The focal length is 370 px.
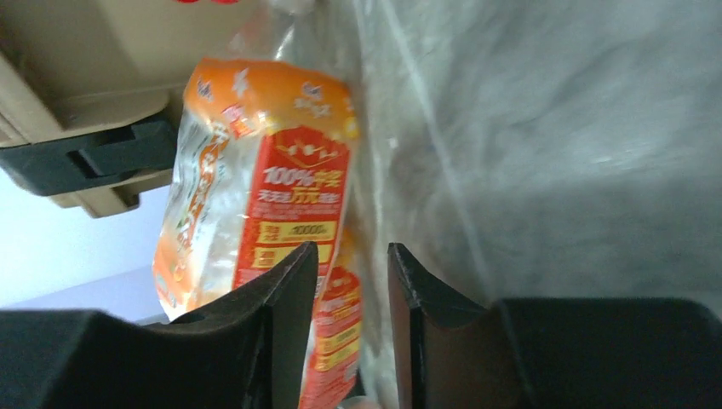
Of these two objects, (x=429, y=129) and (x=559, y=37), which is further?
(x=429, y=129)

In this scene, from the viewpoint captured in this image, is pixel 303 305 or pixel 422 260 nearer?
pixel 303 305

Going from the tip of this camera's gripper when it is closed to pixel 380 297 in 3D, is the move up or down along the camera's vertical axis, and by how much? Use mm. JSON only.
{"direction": "down", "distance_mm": 41}

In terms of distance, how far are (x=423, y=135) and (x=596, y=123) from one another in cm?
6.6

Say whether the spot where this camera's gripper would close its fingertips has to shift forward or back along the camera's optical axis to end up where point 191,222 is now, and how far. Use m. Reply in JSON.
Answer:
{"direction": "forward", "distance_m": 0.033}

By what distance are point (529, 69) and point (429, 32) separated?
0.042m

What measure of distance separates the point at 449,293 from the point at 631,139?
0.163 feet

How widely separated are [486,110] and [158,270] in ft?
0.632

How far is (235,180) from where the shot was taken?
0.546 feet

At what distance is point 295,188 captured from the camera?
16.7cm

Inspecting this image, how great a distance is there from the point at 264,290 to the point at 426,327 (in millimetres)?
46

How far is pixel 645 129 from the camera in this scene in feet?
0.190

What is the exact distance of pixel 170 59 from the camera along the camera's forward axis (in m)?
0.232

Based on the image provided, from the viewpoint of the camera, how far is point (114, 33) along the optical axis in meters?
0.206

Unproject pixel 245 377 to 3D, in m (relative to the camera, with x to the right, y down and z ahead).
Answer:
(-0.022, 0.032, 0.067)

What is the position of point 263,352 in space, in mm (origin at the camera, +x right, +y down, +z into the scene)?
(-22, 31, 77)

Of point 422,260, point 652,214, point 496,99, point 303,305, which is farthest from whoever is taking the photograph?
point 422,260

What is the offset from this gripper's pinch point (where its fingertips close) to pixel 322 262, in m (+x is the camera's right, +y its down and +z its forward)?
(-0.017, 0.011, 0.036)

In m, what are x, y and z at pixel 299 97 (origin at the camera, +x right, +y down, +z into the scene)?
(-0.031, -0.047, 0.165)

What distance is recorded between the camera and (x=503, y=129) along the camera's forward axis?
0.089 m

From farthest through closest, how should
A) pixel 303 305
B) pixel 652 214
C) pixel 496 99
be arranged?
pixel 303 305 > pixel 496 99 > pixel 652 214

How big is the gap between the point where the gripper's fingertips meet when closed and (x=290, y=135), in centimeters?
5.7

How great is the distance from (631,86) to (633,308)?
0.042 m

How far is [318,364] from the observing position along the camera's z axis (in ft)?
0.769

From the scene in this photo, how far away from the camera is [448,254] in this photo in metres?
0.132

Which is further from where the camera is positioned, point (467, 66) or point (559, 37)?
point (467, 66)

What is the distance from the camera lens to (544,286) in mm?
89
